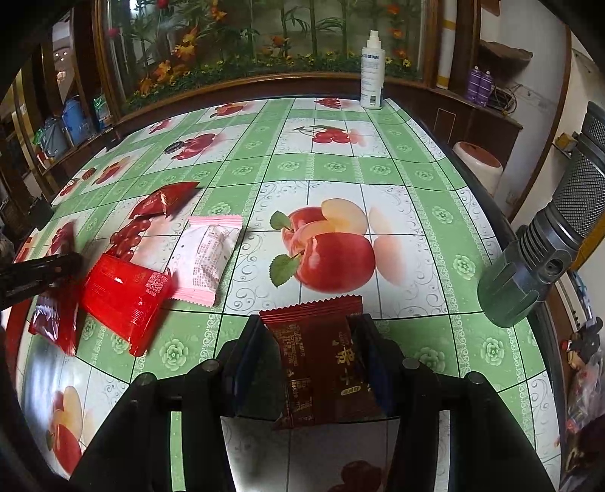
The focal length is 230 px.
Of the dark brown-red snack packet seen at x=321, y=360 and the pink-white packet seen at x=208, y=257, which sits deeper in the scene?

The pink-white packet.

Is the surface at x=424, y=237 out past 300 mm from the camera?

No.

Distance of the shiny red packet seen at x=163, y=199 from the lens?

176 mm.

Give me the depth of the white spray bottle seen at x=373, y=72.

315 mm.

